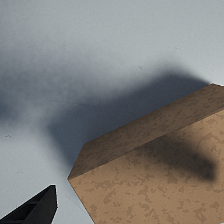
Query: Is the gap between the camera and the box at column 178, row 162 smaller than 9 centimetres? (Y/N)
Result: N
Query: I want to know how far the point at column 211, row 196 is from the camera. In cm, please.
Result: approximately 12.1 centimetres
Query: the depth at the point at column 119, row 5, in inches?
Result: approximately 5.9 inches
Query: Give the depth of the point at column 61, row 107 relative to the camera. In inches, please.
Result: approximately 6.6 inches
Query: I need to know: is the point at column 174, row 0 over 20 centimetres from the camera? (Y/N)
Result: N
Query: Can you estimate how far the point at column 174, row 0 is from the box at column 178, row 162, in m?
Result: approximately 0.108 metres
